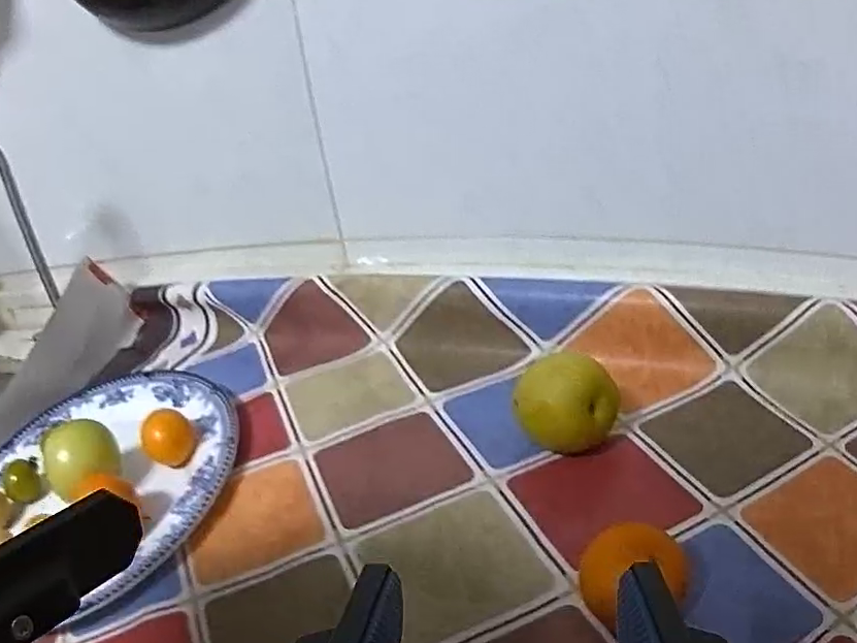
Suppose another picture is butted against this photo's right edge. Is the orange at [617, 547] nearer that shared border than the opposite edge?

yes

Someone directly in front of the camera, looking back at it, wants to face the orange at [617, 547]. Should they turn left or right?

left

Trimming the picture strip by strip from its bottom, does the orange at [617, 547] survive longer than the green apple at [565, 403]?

no

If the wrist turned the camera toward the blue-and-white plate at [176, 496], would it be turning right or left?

left

